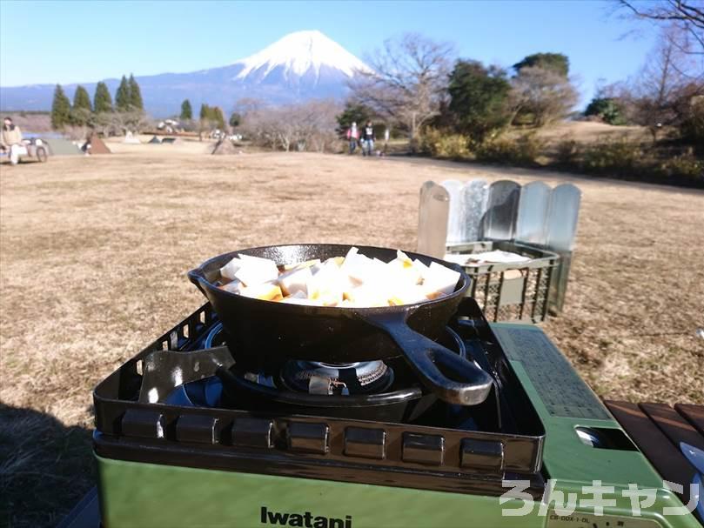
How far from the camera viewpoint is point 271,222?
8275 millimetres

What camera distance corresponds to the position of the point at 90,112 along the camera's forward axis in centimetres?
4834

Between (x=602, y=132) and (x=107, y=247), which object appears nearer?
(x=107, y=247)

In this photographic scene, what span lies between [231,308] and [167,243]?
5.98 metres

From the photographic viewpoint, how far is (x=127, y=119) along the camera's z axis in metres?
46.7

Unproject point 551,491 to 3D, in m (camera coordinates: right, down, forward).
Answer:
(0.42, 0.48, 1.03)

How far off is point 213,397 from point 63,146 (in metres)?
24.8

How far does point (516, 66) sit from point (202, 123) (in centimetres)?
3085

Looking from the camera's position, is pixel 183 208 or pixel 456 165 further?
pixel 456 165

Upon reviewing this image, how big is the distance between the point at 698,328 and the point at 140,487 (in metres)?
4.58

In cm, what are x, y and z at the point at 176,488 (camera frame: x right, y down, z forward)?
(-38, 49, 105)

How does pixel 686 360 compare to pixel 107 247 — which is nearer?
pixel 686 360

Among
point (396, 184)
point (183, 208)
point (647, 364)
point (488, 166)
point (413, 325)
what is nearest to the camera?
point (413, 325)

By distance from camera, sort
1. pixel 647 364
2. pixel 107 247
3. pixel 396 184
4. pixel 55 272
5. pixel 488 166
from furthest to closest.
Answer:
pixel 488 166 > pixel 396 184 > pixel 107 247 > pixel 55 272 > pixel 647 364

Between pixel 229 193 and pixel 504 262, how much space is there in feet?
29.6

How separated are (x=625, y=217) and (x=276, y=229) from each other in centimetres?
699

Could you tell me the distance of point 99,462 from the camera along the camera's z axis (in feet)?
3.49

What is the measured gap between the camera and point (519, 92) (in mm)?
26695

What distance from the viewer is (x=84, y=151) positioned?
24.0 m

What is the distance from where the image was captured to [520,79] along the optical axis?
28101 millimetres

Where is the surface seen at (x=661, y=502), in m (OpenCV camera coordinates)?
(0.65, 0.50, 1.02)

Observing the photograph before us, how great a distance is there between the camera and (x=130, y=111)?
48613 mm

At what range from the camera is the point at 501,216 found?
439 centimetres
